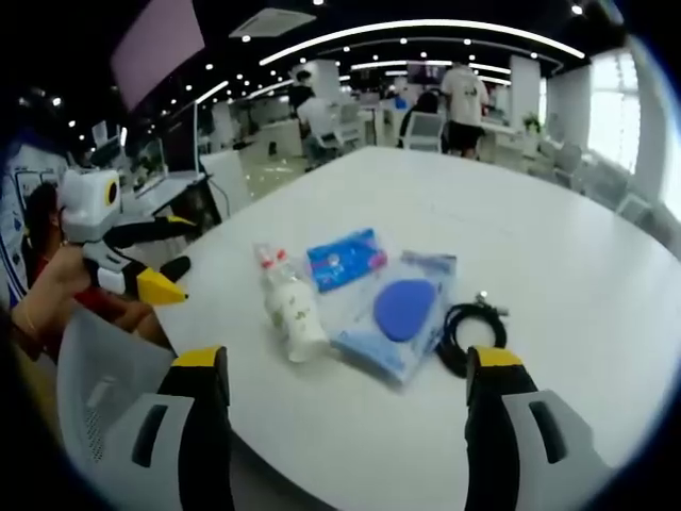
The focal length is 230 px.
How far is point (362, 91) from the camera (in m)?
2.811
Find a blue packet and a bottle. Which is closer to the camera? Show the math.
Blue packet: pixel (346, 260), depth ≈ 37.2 cm
Bottle: pixel (292, 309), depth ≈ 25.1 cm
Comparison: 25.1 < 37.2
Closer to the camera: bottle
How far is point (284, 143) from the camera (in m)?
4.389
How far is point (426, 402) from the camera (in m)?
0.195
